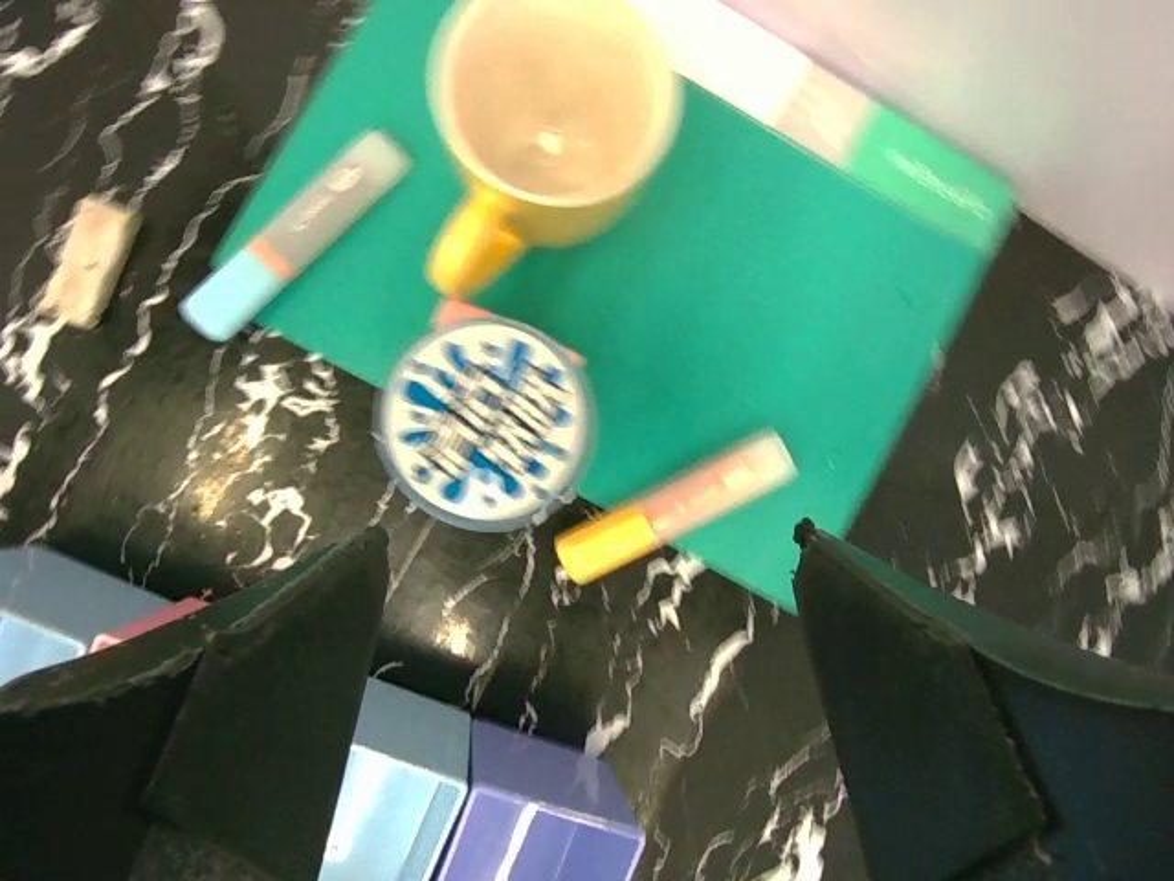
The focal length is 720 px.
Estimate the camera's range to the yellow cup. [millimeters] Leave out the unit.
301
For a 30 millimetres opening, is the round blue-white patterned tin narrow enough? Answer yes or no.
no
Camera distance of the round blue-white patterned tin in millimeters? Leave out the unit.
214
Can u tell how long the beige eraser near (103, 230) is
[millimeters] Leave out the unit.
56
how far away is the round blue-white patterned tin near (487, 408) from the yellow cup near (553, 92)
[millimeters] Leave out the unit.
164
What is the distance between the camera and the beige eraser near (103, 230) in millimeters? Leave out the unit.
312
